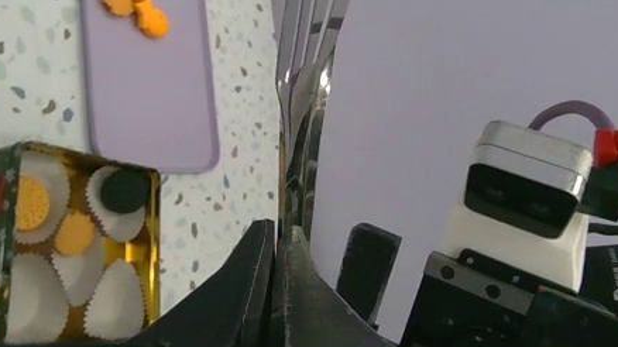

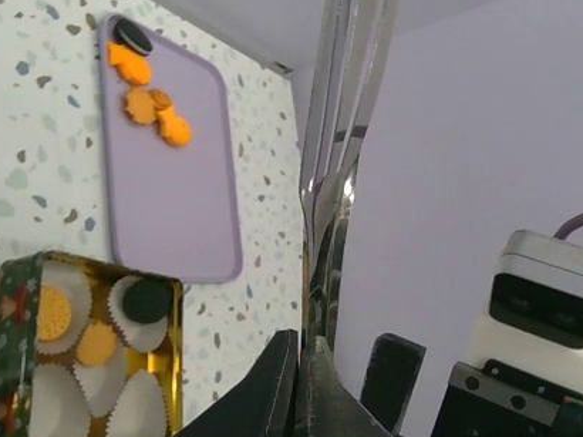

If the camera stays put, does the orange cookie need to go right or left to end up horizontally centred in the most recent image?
right

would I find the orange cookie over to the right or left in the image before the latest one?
left

